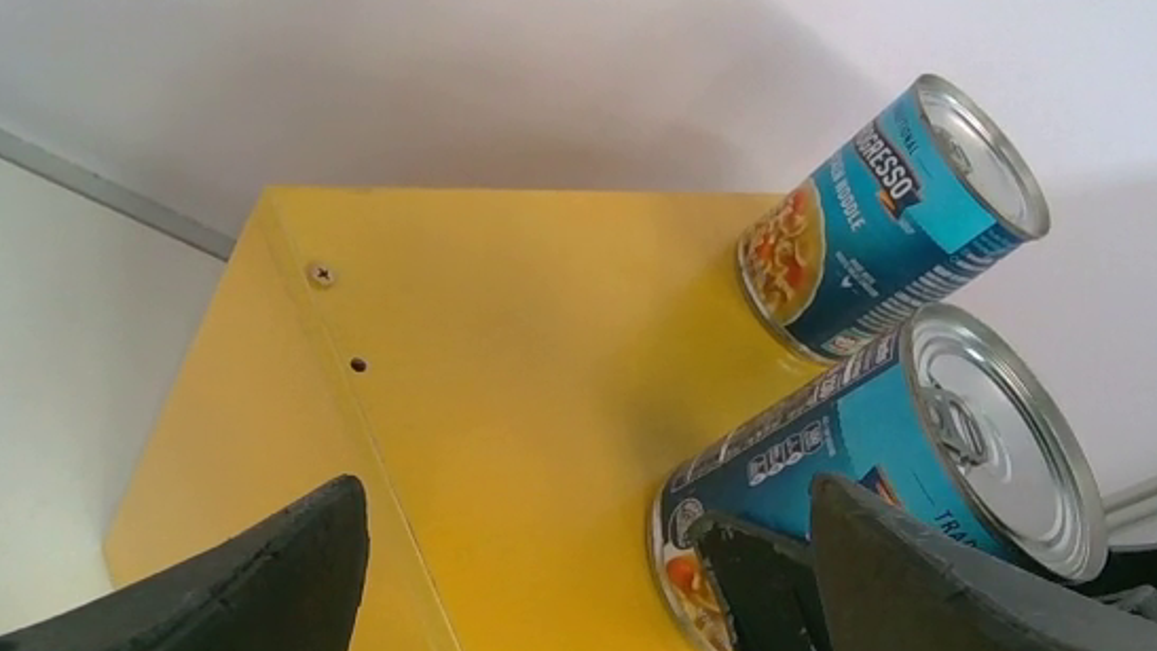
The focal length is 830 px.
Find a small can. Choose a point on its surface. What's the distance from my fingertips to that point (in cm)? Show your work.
Where the fingertips would meet: pixel (586, 499), depth: about 14.9 cm
Small can: pixel (927, 195), depth: about 32.7 cm
Ahead = object depth - fingertip depth = 32.7 - 14.9 = 17.8 cm
Right of the fingertips: about 13.3 cm
Down from the fingertips: about -9.9 cm
Total distance = sqrt(ahead^2 + right^2 + down^2) = sqrt(17.8^2 + 13.3^2 + (-9.9)^2) = 24.3 cm
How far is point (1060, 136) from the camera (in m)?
0.542
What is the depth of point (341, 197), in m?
0.278
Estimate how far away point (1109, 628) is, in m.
0.080
